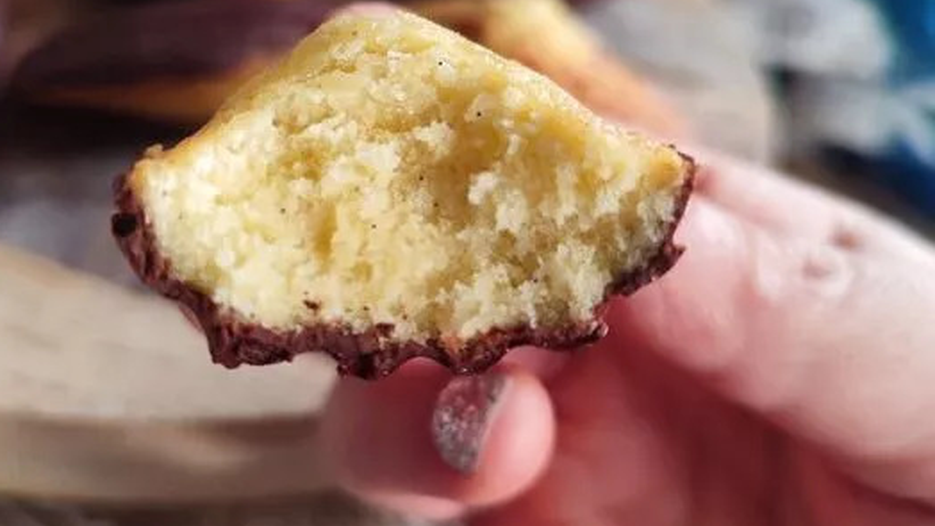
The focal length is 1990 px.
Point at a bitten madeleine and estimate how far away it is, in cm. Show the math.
Pixel: (402, 204)
Opposite edges: (118, 214), (686, 198)
Size in pixels = √((686 − 118)² + (214 − 198)²) = 568 px
True size ≈ 4.6 cm
Distance from the camera = focal length × true size ÷ size in pixels = 1990 × 4.6 ÷ 568 = 16.1 cm
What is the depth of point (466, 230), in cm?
16.4
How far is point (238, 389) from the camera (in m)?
0.236
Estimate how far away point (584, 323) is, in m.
0.160
